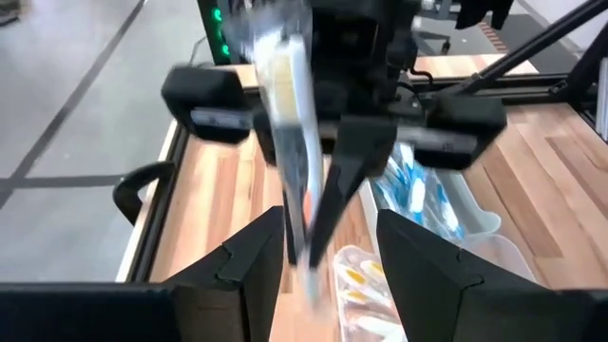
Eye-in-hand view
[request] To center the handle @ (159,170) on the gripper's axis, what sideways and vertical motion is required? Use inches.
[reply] left by 9.4 and down by 3.9
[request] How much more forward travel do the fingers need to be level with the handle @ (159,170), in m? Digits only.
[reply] 0.347
